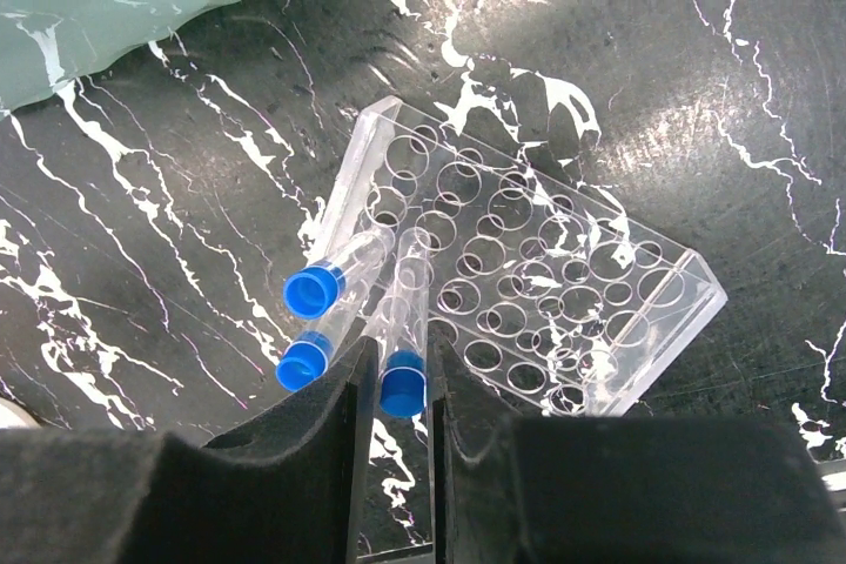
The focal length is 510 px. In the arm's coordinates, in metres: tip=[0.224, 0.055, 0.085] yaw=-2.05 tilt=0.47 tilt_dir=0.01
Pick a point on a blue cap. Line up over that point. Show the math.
Blue cap: at (315, 287)
Going straight down, the gripper lands at: (398, 347)
Gap right in the picture ≈ -0.020 m
Gap up in the picture ≈ 0.023 m
Picture right, in the arm's axes = (cos(yaw), sin(yaw)) = (cos(-2.05), sin(-2.05)) = (-0.461, -0.887)
Picture up, in the arm's axes = (-sin(yaw), cos(yaw)) = (0.887, -0.461)
Move = gap right * picture right + gap up * picture up = -0.020 * (-0.461, -0.887) + 0.023 * (0.887, -0.461) = (0.030, 0.007) m
Target = tip + move = (0.224, 0.055) + (0.030, 0.007) = (0.254, 0.062) m
Length of the move = sqrt(0.030^2 + 0.007^2) = 0.031 m
Lined up to begin with (within 0.02 m)? 0.031 >= 0.02, so no
